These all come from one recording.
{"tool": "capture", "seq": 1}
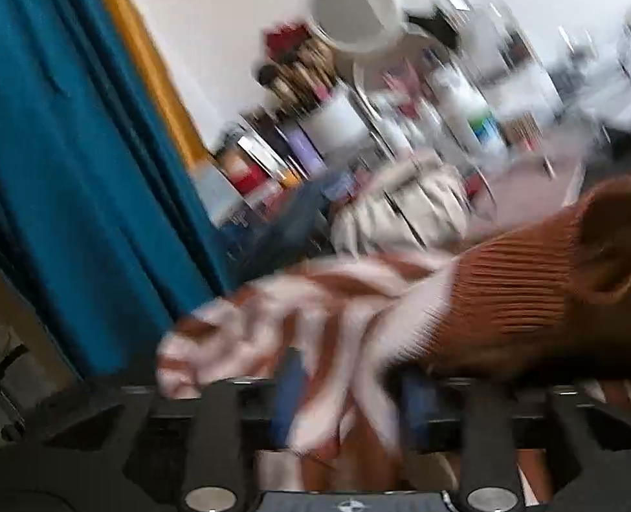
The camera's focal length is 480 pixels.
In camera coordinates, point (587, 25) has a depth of 946 mm.
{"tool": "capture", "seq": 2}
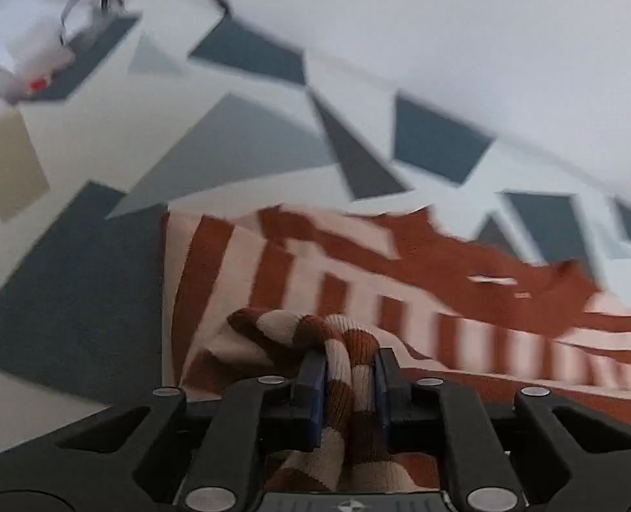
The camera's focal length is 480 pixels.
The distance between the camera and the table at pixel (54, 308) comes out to 213 mm.
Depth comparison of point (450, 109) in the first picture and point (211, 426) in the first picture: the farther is point (450, 109) in the first picture.
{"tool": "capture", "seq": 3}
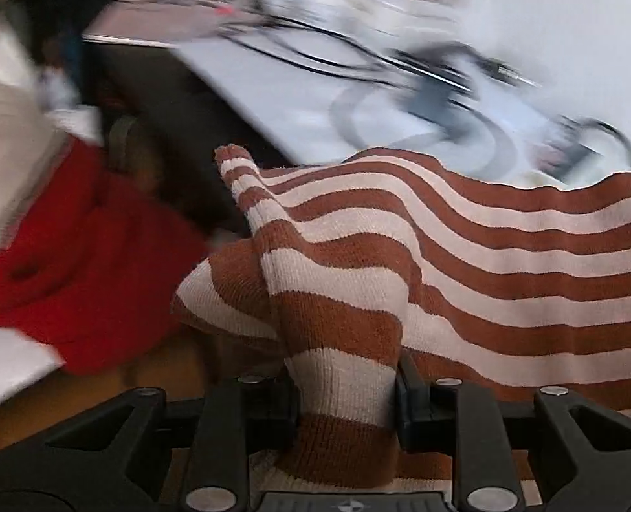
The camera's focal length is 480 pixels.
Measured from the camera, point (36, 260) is 471 mm away.
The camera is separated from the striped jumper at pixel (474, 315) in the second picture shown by 249 mm.
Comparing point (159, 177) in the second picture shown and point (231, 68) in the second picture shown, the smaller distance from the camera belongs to point (159, 177) in the second picture shown.
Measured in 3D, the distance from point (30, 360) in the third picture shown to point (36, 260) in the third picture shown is 121 mm.
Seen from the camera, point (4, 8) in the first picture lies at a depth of 414 mm.
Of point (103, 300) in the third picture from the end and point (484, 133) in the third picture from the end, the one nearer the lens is point (103, 300) in the third picture from the end.
